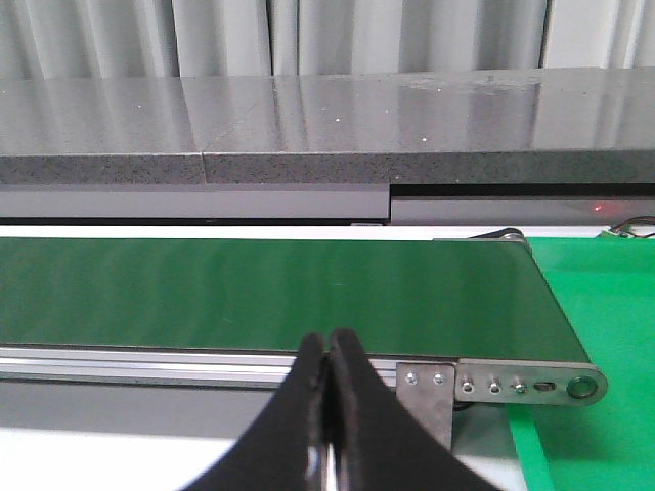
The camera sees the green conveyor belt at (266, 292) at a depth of 14 in.
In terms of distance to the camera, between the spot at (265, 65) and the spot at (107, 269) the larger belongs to the spot at (265, 65).
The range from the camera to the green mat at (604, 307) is 18 in.
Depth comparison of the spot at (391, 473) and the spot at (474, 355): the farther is the spot at (474, 355).
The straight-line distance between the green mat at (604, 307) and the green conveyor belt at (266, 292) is 12 in.
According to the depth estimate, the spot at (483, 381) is 11 in from the camera.
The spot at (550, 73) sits 42 in from the camera.
